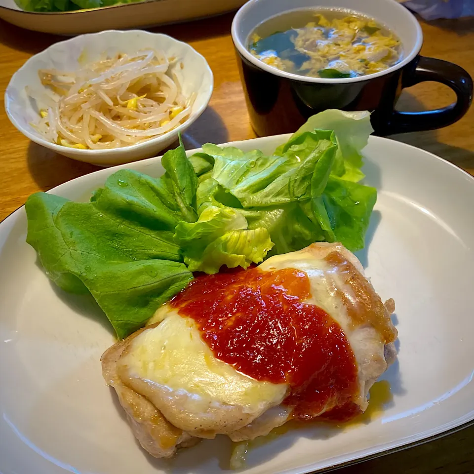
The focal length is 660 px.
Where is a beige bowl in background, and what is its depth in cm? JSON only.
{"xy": [92, 52], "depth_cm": 43.2}
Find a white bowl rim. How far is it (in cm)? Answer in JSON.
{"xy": [119, 149], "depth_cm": 35.5}
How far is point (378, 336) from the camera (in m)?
0.287
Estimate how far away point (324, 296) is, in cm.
28.9
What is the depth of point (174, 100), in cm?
41.5
